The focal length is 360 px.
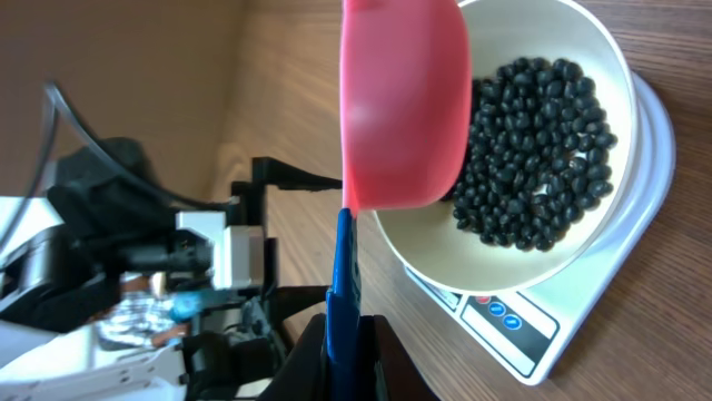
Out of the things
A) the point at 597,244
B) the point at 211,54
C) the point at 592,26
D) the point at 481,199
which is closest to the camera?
the point at 592,26

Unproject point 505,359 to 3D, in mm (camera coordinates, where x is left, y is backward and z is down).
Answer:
(-117, -273, 121)

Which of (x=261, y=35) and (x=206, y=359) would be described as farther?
(x=261, y=35)

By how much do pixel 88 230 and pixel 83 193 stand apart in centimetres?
3.9

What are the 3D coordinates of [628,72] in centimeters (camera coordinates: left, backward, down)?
(-11.0, -14.2, -5.0)

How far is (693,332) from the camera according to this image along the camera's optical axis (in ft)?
0.661

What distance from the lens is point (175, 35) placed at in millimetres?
750

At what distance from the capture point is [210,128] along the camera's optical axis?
88.6 cm

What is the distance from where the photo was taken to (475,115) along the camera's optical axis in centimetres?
25.7

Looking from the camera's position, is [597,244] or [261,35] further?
[261,35]

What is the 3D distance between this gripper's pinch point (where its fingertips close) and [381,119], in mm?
63

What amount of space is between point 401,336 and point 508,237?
197mm

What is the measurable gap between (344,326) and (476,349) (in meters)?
0.283

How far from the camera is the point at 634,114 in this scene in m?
0.142

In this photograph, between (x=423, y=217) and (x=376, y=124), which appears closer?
(x=376, y=124)

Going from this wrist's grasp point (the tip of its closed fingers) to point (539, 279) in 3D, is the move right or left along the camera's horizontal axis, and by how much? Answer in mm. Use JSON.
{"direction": "right", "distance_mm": 87}

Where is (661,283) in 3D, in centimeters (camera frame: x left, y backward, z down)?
(-18.4, -21.3, 5.0)

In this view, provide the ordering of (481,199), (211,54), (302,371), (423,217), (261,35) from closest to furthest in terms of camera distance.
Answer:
(302,371) < (481,199) < (423,217) < (261,35) < (211,54)

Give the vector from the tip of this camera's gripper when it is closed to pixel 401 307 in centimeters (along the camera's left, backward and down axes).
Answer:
(-5.2, -29.3, 8.1)

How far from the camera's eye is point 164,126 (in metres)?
0.829

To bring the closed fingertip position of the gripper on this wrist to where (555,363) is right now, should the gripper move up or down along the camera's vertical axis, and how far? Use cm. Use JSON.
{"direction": "down", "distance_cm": 8.4}

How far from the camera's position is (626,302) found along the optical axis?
226 mm

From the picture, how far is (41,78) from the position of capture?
0.679 metres

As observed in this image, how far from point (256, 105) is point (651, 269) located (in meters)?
0.670

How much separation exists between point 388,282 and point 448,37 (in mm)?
324

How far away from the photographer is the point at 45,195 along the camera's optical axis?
0.248m

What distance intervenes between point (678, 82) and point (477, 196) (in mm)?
129
